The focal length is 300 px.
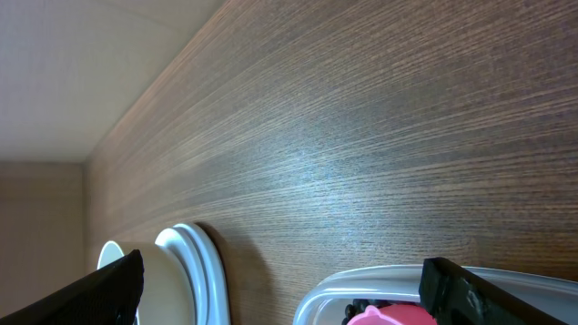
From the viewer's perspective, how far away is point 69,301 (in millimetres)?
63

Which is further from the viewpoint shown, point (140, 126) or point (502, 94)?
point (140, 126)

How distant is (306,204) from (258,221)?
6.8 cm

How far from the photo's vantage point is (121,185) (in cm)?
63.5

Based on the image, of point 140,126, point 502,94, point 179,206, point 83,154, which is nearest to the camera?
point 502,94

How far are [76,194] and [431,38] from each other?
3.630 feet

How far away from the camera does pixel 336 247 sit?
231mm

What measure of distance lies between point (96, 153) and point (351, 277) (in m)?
0.879

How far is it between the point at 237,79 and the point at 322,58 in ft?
0.400

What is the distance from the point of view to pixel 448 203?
0.174 m

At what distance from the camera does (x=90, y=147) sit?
2.726 feet

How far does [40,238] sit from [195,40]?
859mm

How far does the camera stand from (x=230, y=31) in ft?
1.113

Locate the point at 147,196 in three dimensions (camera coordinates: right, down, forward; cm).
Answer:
(-25.1, 6.0, 52.1)

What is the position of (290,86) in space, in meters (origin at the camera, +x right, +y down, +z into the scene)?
(0.002, -0.069, 0.269)

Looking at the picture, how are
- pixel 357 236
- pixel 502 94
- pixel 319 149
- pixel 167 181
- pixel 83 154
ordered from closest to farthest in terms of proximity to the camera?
pixel 502 94 < pixel 357 236 < pixel 319 149 < pixel 167 181 < pixel 83 154

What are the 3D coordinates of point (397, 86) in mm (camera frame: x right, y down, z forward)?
(72, -51, 197)

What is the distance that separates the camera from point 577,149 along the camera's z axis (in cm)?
13.6

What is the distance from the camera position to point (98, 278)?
0.241 feet

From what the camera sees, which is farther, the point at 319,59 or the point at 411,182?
the point at 319,59

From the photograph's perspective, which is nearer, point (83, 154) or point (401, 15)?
point (401, 15)

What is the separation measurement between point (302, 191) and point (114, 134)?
0.612 meters

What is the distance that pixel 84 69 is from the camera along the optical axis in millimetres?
457
